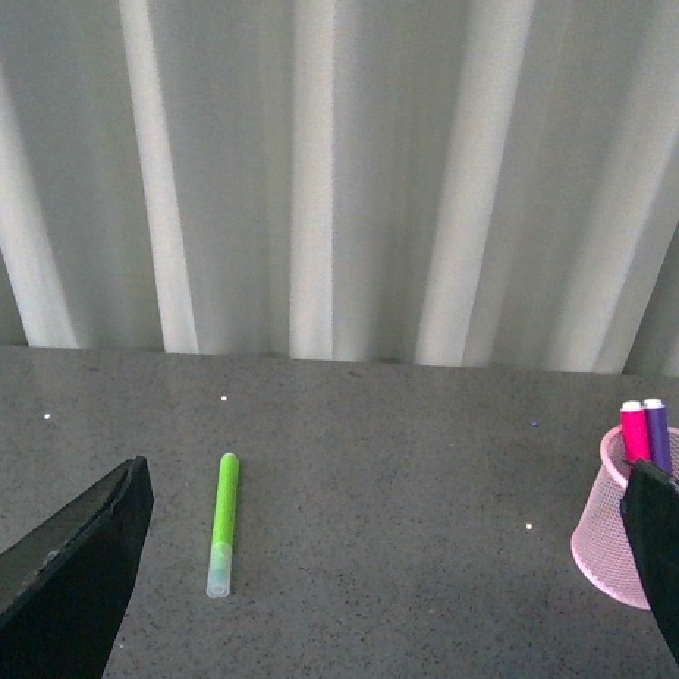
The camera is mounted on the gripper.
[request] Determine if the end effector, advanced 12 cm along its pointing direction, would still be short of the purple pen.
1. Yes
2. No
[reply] 1
